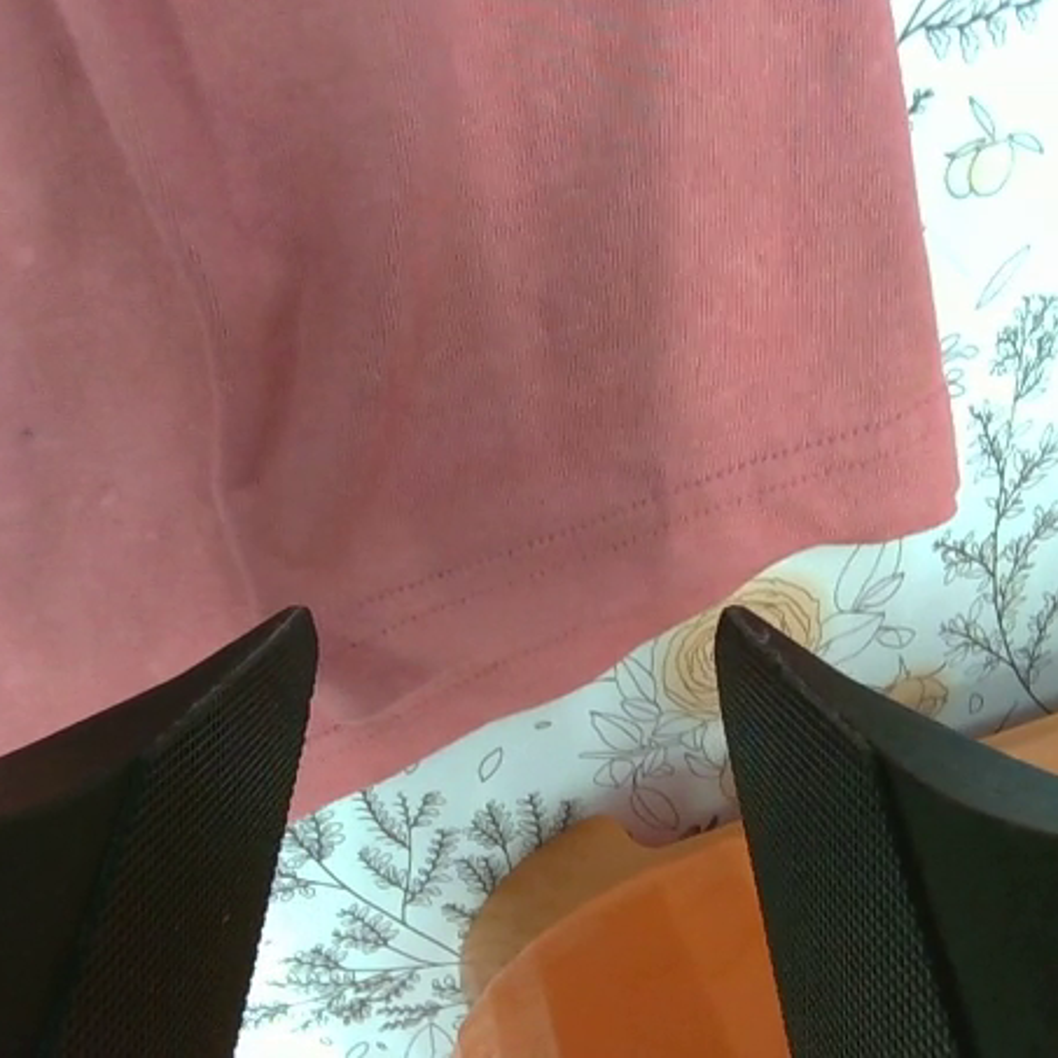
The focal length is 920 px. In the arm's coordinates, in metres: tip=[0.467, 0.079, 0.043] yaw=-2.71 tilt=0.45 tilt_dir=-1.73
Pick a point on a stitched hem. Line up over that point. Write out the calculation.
Stitched hem: pixel (545, 521)
Where the gripper would land: (476, 540)
Error right in the picture: about 0.014 m
Error up in the picture: about 0.002 m
Picture right, in the arm's axes = (cos(yaw), sin(yaw)) = (cos(-2.71), sin(-2.71)) = (-0.908, -0.418)
Picture up, in the arm's axes = (-sin(yaw), cos(yaw)) = (0.418, -0.908)
Move = error right * picture right + error up * picture up = 0.014 * (-0.908, -0.418) + 0.002 * (0.418, -0.908) = (-0.012, -0.008) m
New position = tip + move = (0.467, 0.079) + (-0.012, -0.008) = (0.455, 0.071) m
Distance to move = sqrt((-0.012)^2 + (-0.008)^2) = 0.014 m
Already lined up (within 0.02 m)? 0.014 < 0.02, so yes
